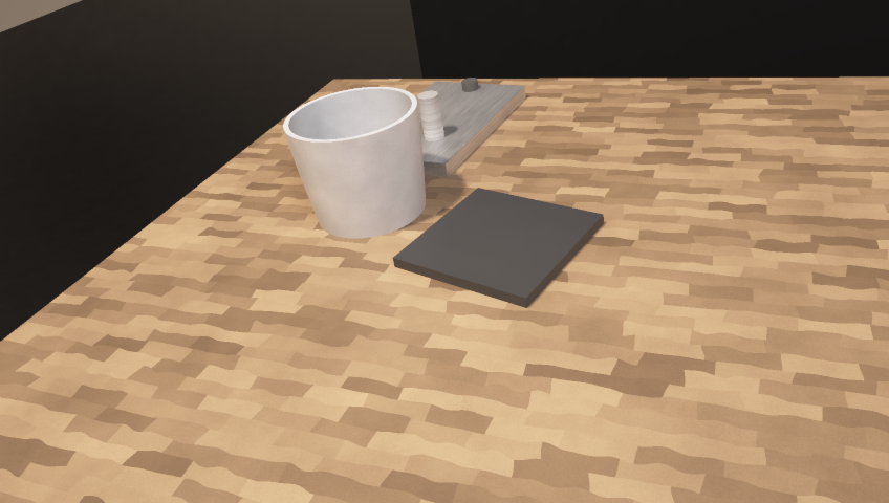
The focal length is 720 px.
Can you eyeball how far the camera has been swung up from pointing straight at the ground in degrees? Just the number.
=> 57
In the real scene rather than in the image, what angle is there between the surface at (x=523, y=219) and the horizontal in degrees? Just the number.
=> 0
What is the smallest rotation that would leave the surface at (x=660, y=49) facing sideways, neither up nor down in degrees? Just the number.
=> 0
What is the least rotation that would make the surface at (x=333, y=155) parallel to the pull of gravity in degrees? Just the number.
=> 2
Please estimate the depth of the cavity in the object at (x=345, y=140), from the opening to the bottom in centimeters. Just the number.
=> 7
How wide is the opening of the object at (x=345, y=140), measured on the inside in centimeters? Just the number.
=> 8
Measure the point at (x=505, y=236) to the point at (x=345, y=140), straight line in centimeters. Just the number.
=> 11
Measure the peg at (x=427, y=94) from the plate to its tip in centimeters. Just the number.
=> 3
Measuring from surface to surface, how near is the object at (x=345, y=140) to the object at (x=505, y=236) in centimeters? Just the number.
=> 2
